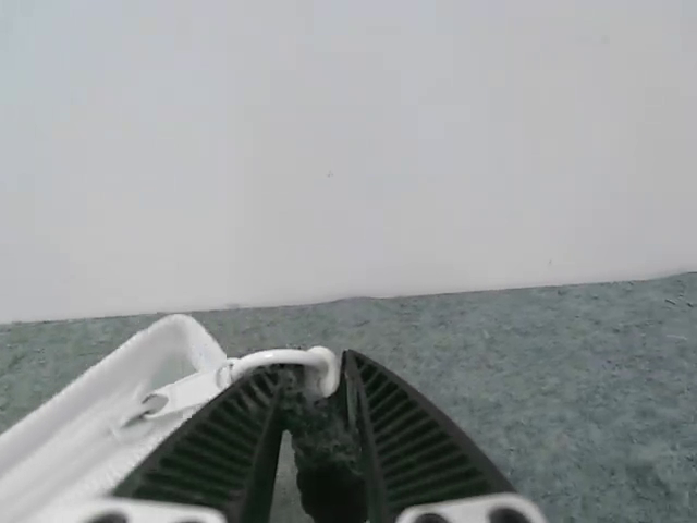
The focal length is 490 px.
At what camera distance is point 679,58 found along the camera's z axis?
35.2cm

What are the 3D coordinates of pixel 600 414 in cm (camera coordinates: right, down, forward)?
(16.3, 10.3, 33.2)

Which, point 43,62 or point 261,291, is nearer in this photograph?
point 43,62

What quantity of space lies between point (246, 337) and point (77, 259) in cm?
15.9

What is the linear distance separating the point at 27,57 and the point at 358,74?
22.4 cm

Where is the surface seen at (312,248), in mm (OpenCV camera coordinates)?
(-41, -12, 433)

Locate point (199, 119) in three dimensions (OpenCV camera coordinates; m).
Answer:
(-0.117, -0.105, 0.363)

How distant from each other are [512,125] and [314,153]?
15.5 centimetres

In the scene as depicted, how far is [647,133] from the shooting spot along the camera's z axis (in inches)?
15.18

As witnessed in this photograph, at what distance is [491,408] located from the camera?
33.9 centimetres

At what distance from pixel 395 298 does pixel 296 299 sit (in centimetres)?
9.1

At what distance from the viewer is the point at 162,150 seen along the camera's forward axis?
374 millimetres

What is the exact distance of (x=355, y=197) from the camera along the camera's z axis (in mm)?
409

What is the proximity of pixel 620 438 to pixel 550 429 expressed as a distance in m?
0.043

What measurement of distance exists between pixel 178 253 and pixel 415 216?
207 mm

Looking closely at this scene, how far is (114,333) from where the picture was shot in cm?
41.8

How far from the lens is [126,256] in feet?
1.376

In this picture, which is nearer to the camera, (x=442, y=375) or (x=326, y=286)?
(x=442, y=375)

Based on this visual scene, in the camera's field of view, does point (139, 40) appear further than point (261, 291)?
No

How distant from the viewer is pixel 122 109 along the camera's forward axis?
13.93 inches

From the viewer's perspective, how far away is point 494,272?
18.04 inches
